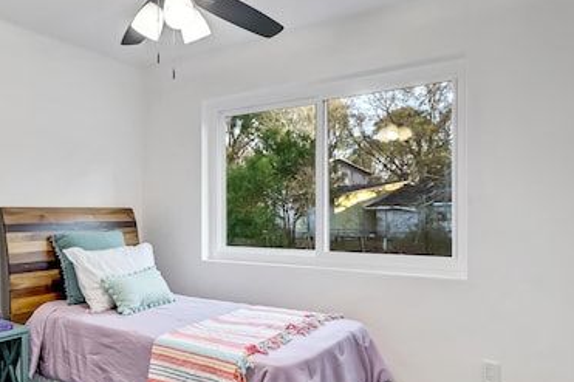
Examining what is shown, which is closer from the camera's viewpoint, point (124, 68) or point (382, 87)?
point (382, 87)

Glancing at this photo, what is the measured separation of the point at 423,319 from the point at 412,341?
15 cm

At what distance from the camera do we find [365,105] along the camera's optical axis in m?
3.25

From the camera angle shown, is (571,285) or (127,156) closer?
(571,285)

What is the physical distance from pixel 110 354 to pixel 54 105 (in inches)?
73.0

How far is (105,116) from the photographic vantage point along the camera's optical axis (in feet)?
12.1

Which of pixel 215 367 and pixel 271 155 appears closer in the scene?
pixel 215 367

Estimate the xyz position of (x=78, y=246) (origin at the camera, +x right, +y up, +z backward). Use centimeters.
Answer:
(-142, -38, -310)

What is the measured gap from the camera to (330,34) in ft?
10.5

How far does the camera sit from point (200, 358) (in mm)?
2121

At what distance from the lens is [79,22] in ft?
9.93

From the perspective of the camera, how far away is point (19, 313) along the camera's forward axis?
2845 millimetres

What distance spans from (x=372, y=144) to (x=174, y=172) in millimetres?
1605

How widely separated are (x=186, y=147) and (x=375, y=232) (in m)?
1.63

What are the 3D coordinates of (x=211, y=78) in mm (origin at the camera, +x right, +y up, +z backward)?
(-594, 864, -3693)

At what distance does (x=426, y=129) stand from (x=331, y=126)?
0.64m

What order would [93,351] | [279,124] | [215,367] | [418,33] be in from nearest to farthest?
1. [215,367]
2. [93,351]
3. [418,33]
4. [279,124]

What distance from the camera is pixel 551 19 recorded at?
103 inches

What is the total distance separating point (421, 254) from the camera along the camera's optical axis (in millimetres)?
3006

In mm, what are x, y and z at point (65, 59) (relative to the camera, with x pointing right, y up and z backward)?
(-1608, 953, -3372)

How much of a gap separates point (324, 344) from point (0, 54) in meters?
2.66

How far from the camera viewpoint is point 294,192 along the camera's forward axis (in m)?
3.51

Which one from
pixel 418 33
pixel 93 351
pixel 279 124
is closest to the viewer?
pixel 93 351
